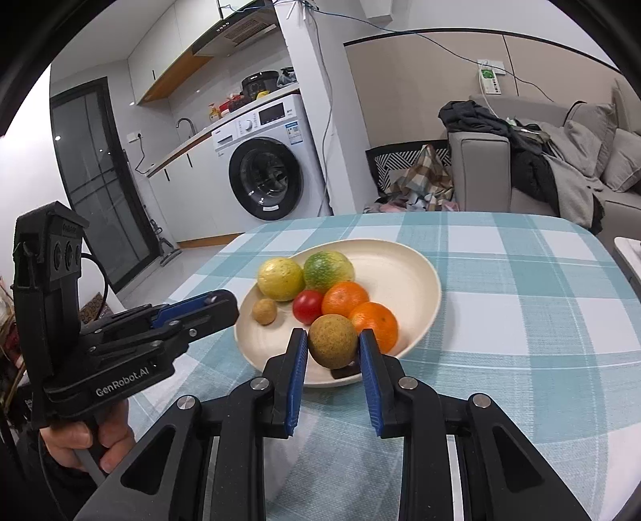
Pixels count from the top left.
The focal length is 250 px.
- Give me the range from the camera to the surface at 214,132. I need it in m. Format: JSON
- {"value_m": 1.19}
- Find which of the brown longan @ 333,347 and the surface at 309,127 lies farther from the camera. Format: JSON
- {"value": "surface at 309,127"}
- Depth reading at the surface at 146,194? I need it in m. Format: JSON
- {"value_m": 1.82}
